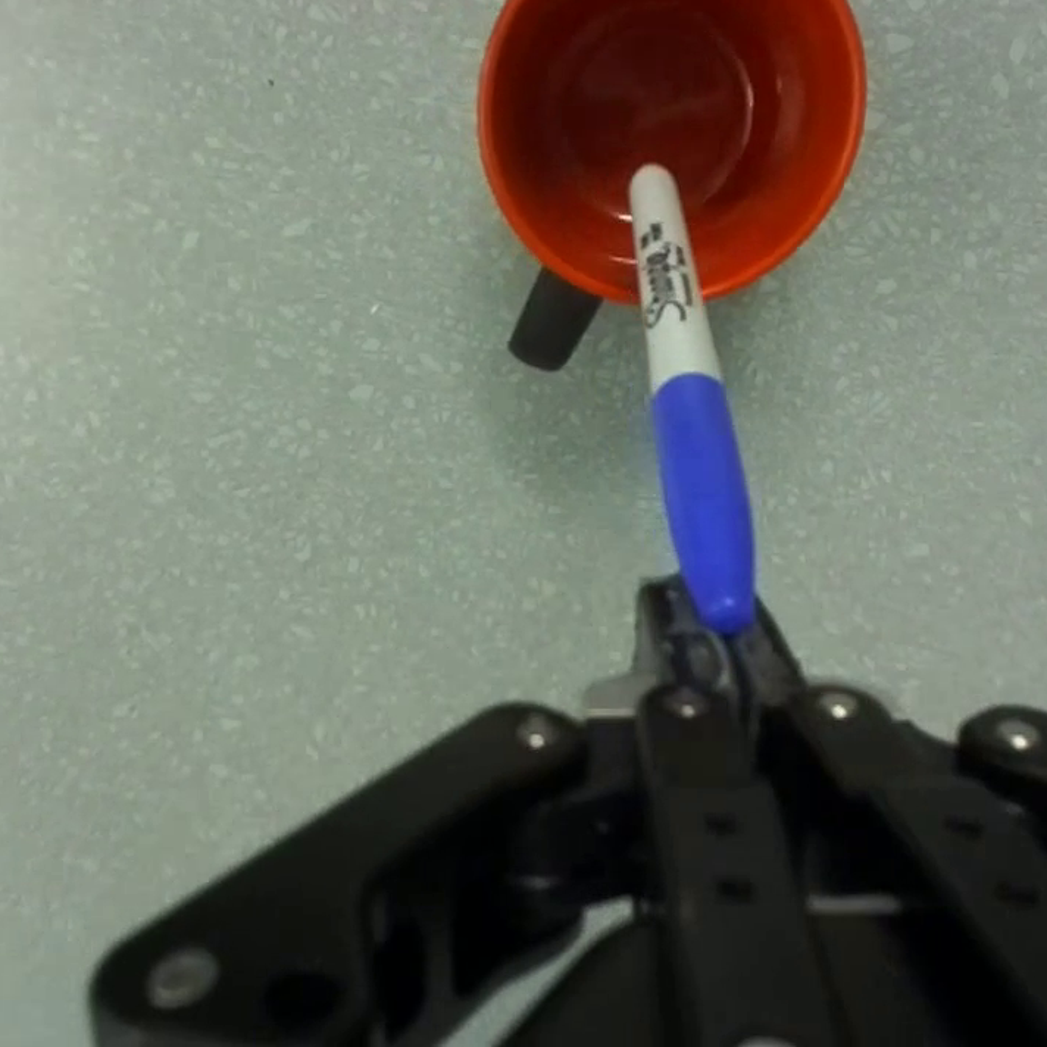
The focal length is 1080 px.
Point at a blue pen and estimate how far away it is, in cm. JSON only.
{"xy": [697, 449], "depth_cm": 16.7}
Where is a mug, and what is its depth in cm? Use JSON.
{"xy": [697, 81], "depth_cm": 31.4}
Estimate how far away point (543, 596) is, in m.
0.386
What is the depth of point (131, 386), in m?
0.370
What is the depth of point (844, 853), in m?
0.109
